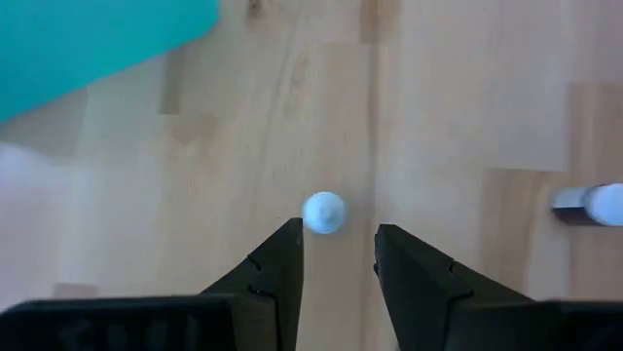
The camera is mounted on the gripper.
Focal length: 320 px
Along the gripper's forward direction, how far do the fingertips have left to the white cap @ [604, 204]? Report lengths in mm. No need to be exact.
22mm.

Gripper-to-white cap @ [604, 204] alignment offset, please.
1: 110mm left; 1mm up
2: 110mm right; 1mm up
2

